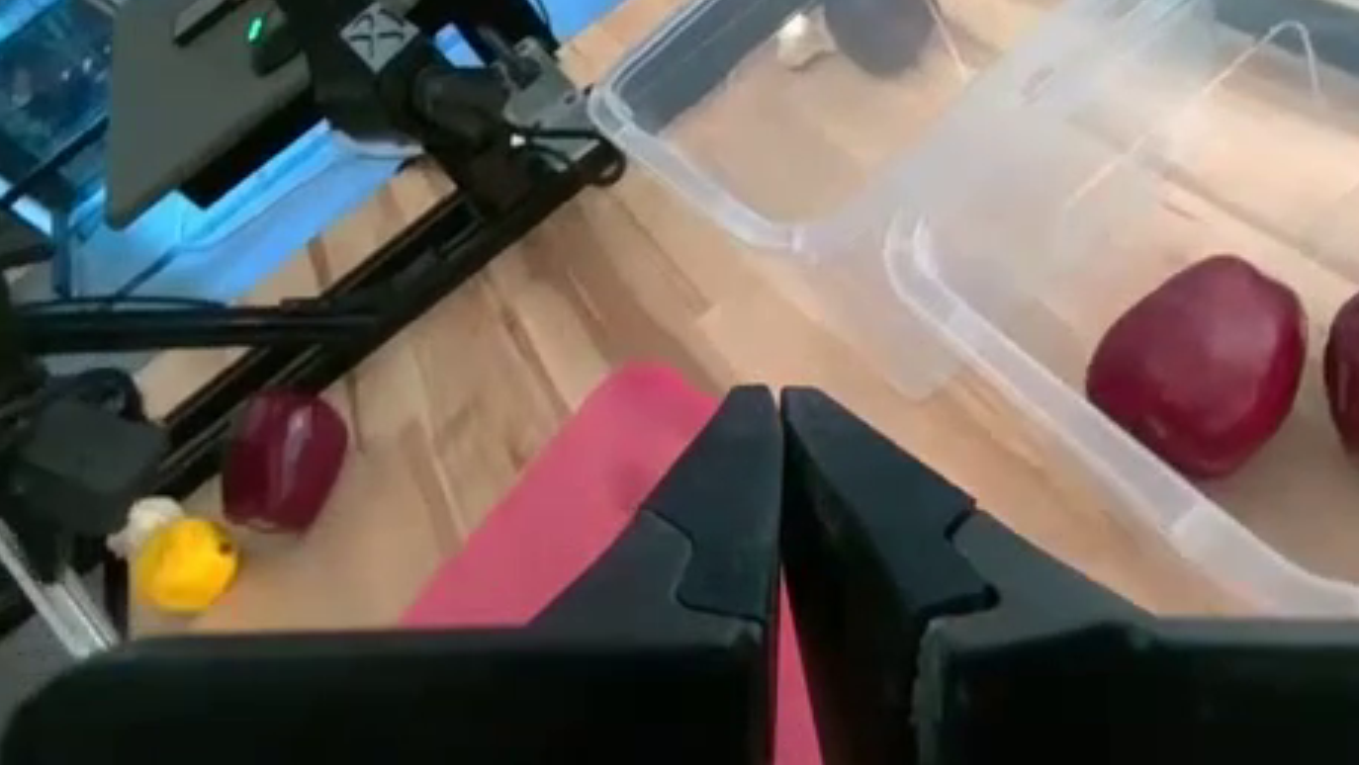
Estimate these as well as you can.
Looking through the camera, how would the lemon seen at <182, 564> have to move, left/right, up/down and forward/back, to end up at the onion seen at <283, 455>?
6.6 centimetres right, then 6.9 centimetres up, then 0.9 centimetres back.
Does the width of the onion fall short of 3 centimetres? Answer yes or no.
No.
